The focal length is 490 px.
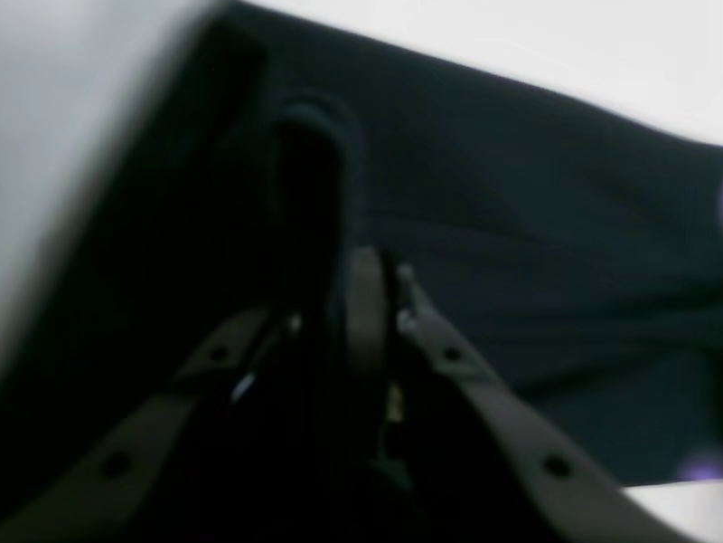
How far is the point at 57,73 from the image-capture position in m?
0.139

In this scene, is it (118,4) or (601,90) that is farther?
(601,90)

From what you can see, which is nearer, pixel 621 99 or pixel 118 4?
pixel 118 4

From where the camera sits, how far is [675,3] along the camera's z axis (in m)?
0.233

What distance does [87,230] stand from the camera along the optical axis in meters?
0.145

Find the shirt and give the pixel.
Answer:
(563, 252)

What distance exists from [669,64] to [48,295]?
272mm

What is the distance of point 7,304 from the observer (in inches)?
5.44

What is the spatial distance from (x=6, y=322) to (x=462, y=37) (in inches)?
7.21

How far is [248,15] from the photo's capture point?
15.8 centimetres

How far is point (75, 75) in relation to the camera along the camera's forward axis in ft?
0.461

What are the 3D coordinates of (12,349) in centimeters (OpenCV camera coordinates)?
(-10.3, 2.3, 13.9)

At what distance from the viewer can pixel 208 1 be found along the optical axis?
154 mm

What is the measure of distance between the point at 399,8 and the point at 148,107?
0.312 ft

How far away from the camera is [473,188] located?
0.582 feet

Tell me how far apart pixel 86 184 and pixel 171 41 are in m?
0.051

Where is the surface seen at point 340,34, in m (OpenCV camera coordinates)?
(-0.007, -0.080, 0.169)
